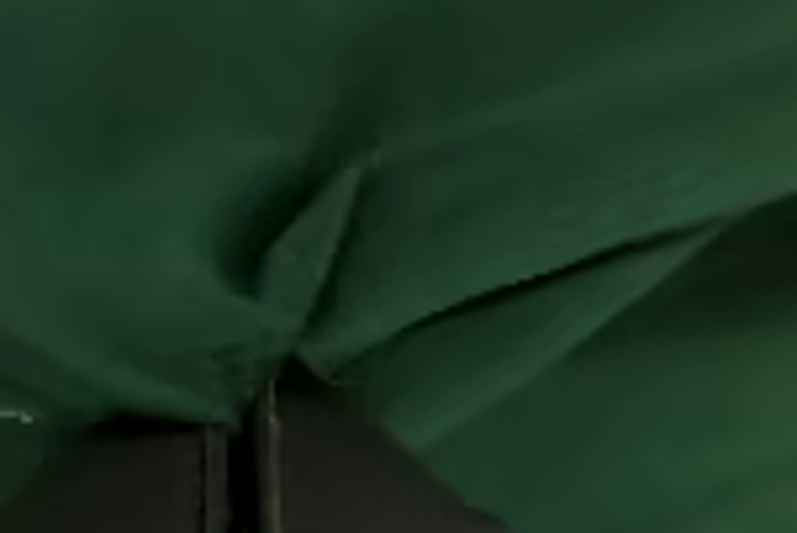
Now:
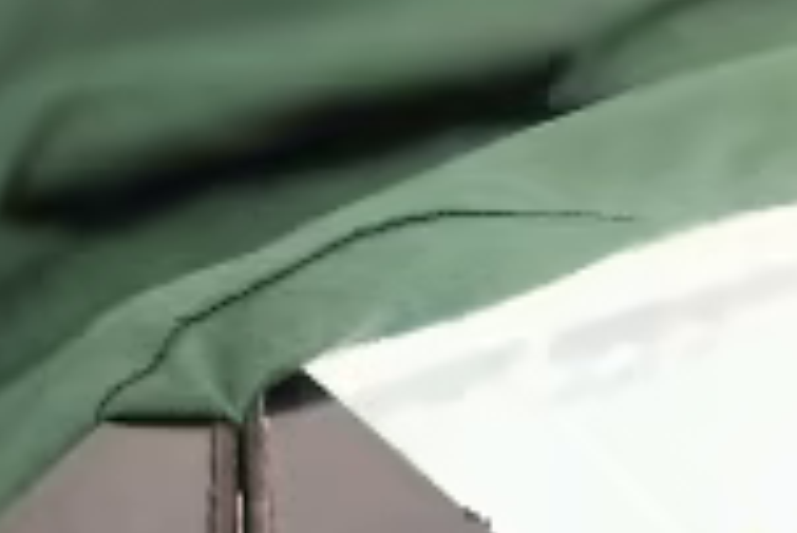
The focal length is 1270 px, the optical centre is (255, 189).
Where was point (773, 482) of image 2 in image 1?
out of view
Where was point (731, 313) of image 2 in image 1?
out of view
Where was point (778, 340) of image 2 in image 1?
out of view
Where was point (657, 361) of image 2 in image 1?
out of view
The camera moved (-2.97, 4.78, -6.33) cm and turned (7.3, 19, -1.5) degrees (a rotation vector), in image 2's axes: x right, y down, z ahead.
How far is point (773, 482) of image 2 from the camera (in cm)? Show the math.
Match in image 1: out of view, so can't triangulate
Depth by eye ≈ 51.4 cm
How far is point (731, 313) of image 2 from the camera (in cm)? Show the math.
Match in image 1: out of view, so can't triangulate
Depth by eye ≈ 48.4 cm
